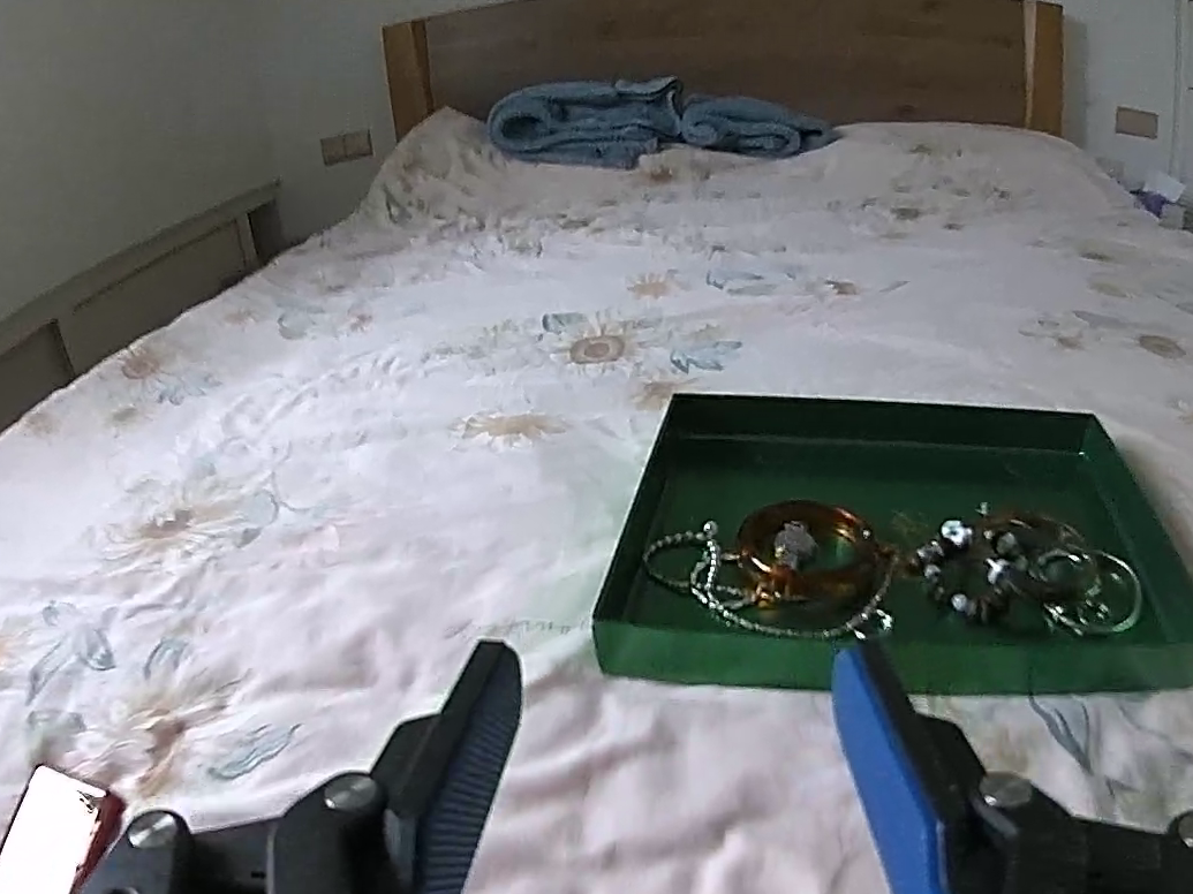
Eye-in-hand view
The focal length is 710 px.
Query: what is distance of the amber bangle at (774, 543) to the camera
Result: 378 mm
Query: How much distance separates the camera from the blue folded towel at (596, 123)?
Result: 1392 mm
